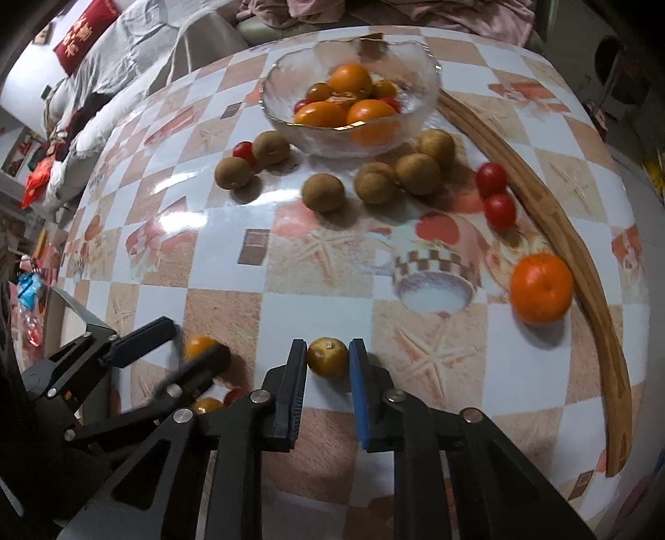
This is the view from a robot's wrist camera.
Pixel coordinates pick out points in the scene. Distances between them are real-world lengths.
The straight-line distance between point (446,323) and point (483,189) is 8.4 cm.
The straight-line distance between point (351,212) and point (423,83) is 12.3 cm.
The straight-line distance between point (114,251) and point (356,195) is 26.1 cm.
The camera is separated from point (114,251) by 21.0 cm.
